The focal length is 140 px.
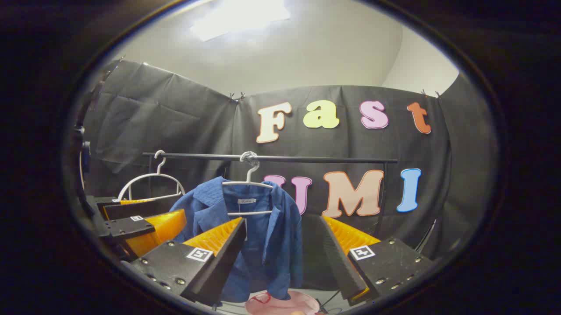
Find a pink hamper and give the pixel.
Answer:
(284, 304)

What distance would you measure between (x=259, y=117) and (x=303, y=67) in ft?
4.020

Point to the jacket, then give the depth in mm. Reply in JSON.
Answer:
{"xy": [263, 236], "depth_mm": 365}

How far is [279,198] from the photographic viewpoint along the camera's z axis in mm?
415

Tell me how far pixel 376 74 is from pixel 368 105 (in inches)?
48.66

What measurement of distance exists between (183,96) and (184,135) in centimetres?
41.1

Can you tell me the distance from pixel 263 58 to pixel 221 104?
1.124 m

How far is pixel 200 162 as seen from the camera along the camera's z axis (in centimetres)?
85.5

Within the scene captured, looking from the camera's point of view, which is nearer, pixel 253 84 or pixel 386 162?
pixel 386 162

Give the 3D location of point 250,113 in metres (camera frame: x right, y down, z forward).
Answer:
(-0.263, -0.466, 1.115)

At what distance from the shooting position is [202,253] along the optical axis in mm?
61

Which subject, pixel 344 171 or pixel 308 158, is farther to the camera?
pixel 344 171

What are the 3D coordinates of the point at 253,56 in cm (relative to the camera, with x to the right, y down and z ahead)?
(-38.5, -163.2, 137.0)

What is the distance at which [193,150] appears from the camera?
84.0cm

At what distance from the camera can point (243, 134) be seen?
3.486 feet

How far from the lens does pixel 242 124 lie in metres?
1.092

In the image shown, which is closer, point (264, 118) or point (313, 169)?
point (313, 169)

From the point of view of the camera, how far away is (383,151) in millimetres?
668

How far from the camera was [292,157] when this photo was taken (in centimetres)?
39.6
